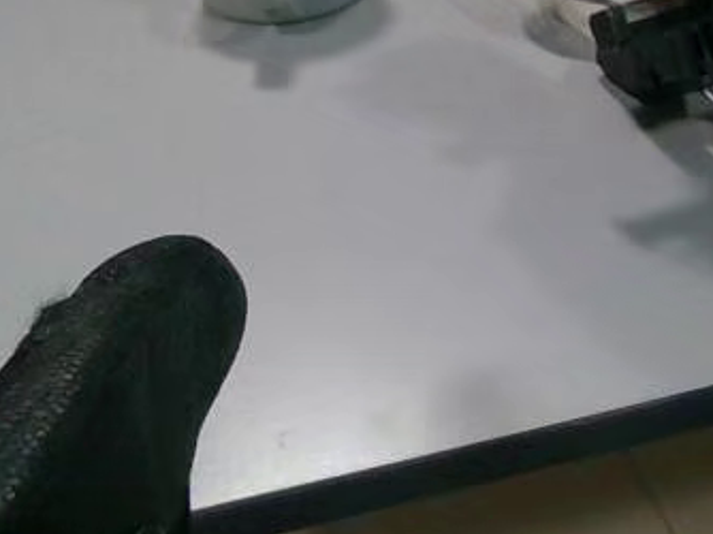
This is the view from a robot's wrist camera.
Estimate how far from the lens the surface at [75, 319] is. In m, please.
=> Looks like 0.078 meters.
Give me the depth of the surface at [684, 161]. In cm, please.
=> It's roughly 27.7 centimeters from the lens.
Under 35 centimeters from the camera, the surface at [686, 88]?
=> Yes.
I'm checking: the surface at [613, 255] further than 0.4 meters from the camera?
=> No.
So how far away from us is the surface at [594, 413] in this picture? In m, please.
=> Roughly 0.208 meters from the viewpoint.
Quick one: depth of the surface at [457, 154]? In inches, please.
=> 11.5 inches, roughly.
